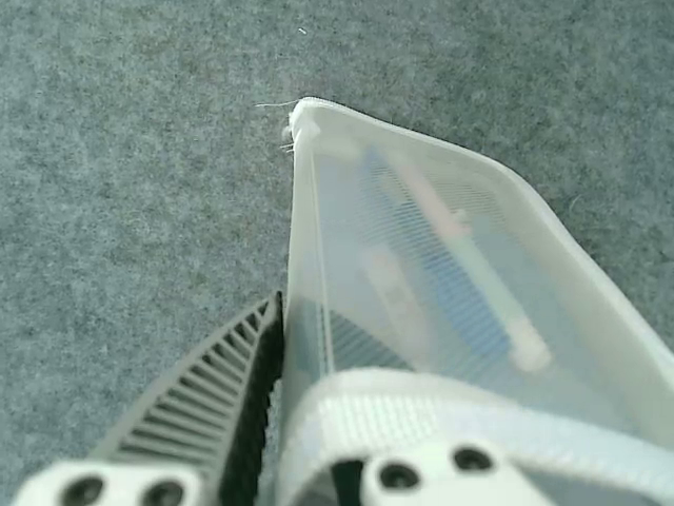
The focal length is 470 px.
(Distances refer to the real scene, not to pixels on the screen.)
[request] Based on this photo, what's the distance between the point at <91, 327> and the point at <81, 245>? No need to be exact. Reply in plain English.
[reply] 0.04 metres
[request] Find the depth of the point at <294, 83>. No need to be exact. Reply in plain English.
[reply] Somewhere near 0.28 metres.
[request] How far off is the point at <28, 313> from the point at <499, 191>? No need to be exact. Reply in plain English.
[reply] Roughly 0.27 metres in a straight line.
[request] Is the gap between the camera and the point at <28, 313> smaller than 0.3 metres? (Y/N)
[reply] Y
